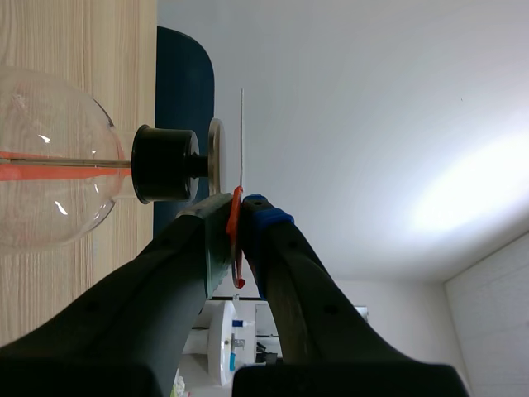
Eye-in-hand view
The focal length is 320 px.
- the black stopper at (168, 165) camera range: 5.8 inches
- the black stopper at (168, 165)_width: 1.3 inches
